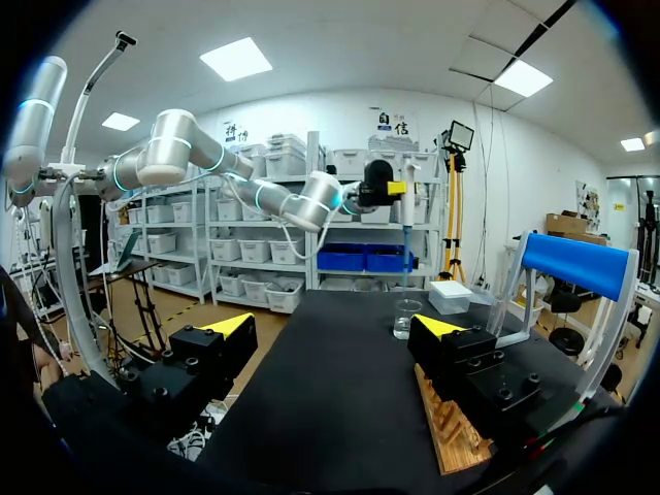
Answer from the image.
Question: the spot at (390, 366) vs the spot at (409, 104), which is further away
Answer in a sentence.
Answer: I think the spot at (409, 104).

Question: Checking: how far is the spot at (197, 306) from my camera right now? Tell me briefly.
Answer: About 2.1 m from the camera.

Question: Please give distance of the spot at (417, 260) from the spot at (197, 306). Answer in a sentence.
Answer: It's about 2.4 m.

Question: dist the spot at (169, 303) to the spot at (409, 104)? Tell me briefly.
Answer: About 3.8 m, straight-line.

